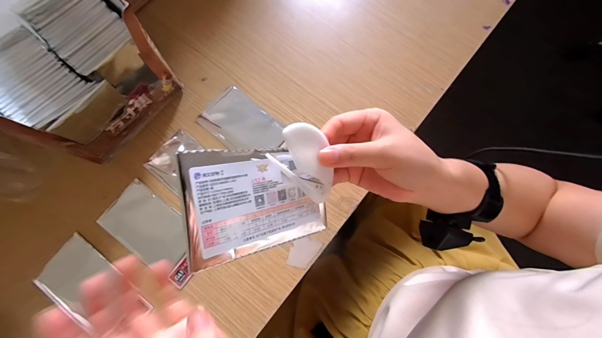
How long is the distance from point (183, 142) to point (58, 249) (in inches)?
8.51

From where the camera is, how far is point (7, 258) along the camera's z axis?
1.144ft

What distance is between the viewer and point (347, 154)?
216 mm

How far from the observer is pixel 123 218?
35.9 cm

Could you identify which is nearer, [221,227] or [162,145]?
[221,227]

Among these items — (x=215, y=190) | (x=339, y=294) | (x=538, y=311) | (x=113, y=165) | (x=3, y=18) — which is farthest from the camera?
(x=339, y=294)

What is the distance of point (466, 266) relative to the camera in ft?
1.449

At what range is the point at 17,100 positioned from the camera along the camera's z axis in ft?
0.964

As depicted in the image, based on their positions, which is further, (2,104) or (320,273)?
(320,273)

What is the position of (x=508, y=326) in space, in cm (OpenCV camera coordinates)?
(17.3, 13.1, 22.6)

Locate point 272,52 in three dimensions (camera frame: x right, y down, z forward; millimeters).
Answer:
(-44, -183, 424)

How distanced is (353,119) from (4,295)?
0.469 meters

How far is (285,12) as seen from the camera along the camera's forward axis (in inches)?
17.35

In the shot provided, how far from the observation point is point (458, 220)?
297 mm

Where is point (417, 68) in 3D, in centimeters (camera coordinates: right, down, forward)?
(17.9, -15.5, 41.5)

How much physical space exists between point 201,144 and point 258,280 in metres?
0.201

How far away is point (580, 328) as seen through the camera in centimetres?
19.2

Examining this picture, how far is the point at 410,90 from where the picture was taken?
1.337 ft

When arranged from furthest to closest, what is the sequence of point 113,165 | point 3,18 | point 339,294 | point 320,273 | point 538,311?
point 320,273, point 339,294, point 113,165, point 3,18, point 538,311

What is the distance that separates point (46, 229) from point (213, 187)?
35.8 cm

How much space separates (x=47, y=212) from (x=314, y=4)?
503 millimetres

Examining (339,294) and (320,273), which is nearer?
(339,294)

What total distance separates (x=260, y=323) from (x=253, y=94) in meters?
0.309
